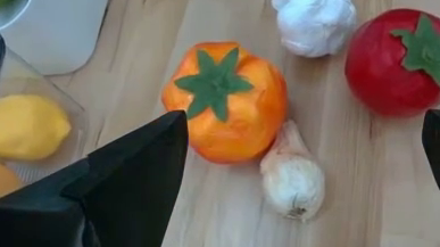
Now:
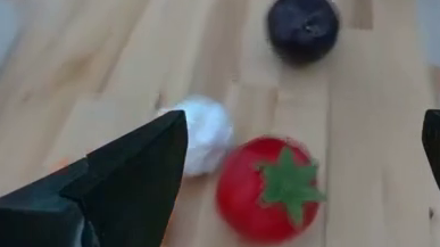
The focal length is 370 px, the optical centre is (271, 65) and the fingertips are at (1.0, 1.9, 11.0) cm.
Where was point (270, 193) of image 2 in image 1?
[410, 61]
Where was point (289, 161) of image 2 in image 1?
[429, 29]
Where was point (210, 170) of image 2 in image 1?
[333, 50]
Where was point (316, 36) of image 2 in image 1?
out of view
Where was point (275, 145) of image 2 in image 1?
[412, 14]
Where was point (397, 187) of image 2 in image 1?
out of view
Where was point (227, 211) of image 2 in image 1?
[360, 84]
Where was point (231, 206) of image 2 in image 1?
[368, 76]
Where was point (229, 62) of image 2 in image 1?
out of view
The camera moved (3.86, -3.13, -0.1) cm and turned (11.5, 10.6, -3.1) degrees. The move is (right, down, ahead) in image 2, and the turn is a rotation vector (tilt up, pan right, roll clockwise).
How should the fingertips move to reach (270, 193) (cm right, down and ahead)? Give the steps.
Match in image 1: (410, 61)
Lens distortion: small
With the camera's turn undone = (410, 61) rotated by (-11.5, -10.6, 3.1) degrees = (336, 140)
Parallax in x = 336 - 270 = 66 px
Pixels from centre = 336 - 271 = 65 px
Depth = (focal length * move right - pixels from centre * move ahead) / parallax = (370 * 3.86 - 65 * (-0.1)) / 66 = (1428.2 - (-6.5)) / 66 = 1434.7 / 66 = 21.7 cm
Right of the camera = (x - centre x) * depth / focal length = (270 - 271) * 21.7 / 370 = -0.1 cm
Down from the camera = (y - centre y) * depth / focal length = (193 - 65) * 21.7 / 370 = 7.5 cm
From the fingertips = (right, down, depth) - fingertips = (-0.1, 7.5, 21.7) - (1.0, 1.9, 11.0) = (-1.1, 5.6, 10.7) cm
Between the fingers? no
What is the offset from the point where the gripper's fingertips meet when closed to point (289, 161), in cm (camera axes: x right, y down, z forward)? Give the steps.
Match in image 1: (429, 29)
Lens distortion: small
With the camera's turn undone = (429, 29) rotated by (-11.5, -10.6, 3.1) degrees = (353, 110)
Parallax in x = 353 - 289 = 64 px
Pixels from centre = 353 - 271 = 82 px
Depth = (focal length * move right - pixels from centre * move ahead) / parallax = (370 * 3.86 - 82 * (-0.1)) / 64 = (1428.2 - (-8.2)) / 64 = 1436.4 / 64 = 22.4 cm
Right of the camera = (x - centre x) * depth / focal length = (289 - 271) * 22.4 / 370 = 1.1 cm
Down from the camera = (y - centre y) * depth / focal length = (161 - 65) * 22.4 / 370 = 5.8 cm
From the fingertips = (right, down, depth) - fingertips = (1.1, 5.8, 22.4) - (1.0, 1.9, 11.0) = (0.1, 3.9, 11.4) cm
Between the fingers? no
